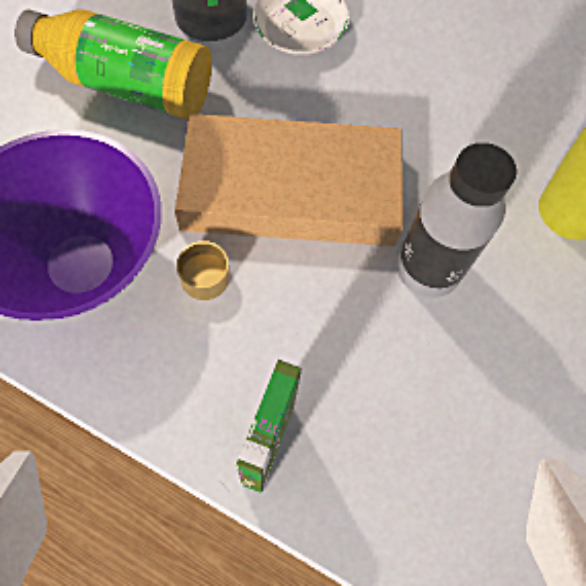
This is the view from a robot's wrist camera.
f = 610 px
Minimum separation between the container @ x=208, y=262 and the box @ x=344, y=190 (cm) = 1.7
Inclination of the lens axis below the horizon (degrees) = 66
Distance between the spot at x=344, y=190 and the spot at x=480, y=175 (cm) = 11.3
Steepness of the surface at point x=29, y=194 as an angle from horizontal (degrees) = 56
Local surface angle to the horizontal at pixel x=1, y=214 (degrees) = 57
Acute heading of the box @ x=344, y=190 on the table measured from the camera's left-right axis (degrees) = 4
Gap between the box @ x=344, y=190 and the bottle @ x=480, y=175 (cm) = 0.5
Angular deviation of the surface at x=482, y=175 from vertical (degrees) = 90
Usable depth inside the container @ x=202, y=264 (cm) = 1.5
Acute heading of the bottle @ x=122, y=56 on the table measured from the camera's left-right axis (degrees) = 20
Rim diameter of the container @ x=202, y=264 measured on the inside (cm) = 3.0
